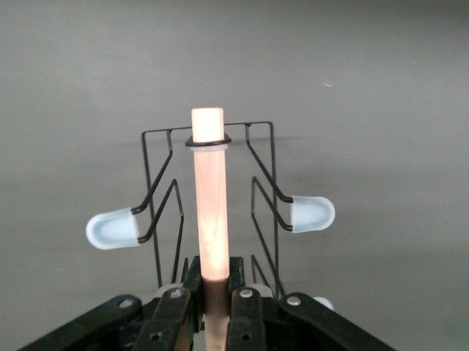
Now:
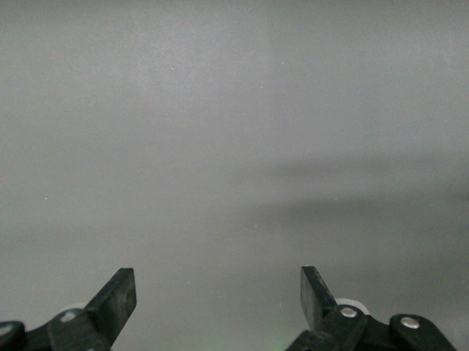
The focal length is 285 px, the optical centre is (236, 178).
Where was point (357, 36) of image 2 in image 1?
[168, 60]
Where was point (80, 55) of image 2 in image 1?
out of view
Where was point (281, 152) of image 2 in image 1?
[86, 186]
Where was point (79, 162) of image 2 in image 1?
out of view
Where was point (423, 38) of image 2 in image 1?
[244, 71]
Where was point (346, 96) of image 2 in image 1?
[159, 128]
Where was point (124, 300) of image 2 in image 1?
on the gripper
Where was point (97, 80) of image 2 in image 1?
out of view
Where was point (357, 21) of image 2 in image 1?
[168, 44]
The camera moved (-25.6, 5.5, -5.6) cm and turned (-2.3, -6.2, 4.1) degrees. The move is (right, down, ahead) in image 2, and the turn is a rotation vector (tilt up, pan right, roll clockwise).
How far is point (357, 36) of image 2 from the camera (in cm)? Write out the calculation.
Match in image 1: (168, 60)
Lens distortion: small
Without the rotation = (168, 60) rotated by (2.3, 6.2, -4.1) degrees = (190, 53)
Disparity in x = 190 − 357 = -167 px
Pixels from centre = 190 − 236 = -46 px
Depth = (focal length × move right − pixels from centre × move ahead) ÷ disparity = (285 × (-25.6) − (-46) × (-5.6)) ÷ (-167) = (-7296 − 257.6) ÷ (-167) = -7553.6 ÷ (-167) = 45.2 cm
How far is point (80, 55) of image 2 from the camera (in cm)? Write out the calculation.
Match in image 1: out of view, so can't triangulate
Depth ≈ 46.5 cm
